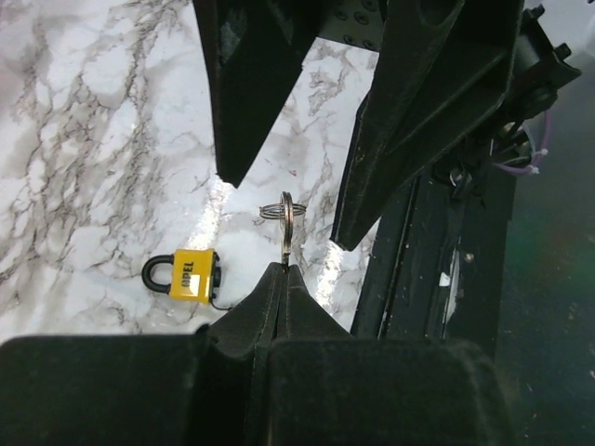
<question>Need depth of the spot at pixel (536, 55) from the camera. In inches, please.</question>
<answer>13.3 in</answer>
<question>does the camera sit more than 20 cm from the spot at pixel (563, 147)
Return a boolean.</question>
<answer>True</answer>
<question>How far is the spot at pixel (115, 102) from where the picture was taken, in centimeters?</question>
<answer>37.7 cm</answer>
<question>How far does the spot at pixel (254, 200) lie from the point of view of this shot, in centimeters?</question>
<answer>37.8 cm</answer>
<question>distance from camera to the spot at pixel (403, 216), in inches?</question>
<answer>16.5 in</answer>
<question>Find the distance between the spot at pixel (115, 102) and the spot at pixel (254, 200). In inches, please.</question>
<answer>7.0 in</answer>
